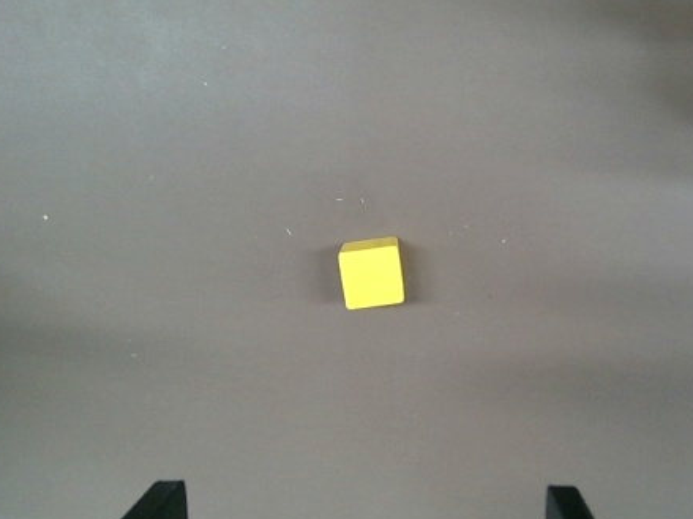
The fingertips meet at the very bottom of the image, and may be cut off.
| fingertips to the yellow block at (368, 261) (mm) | 351 |
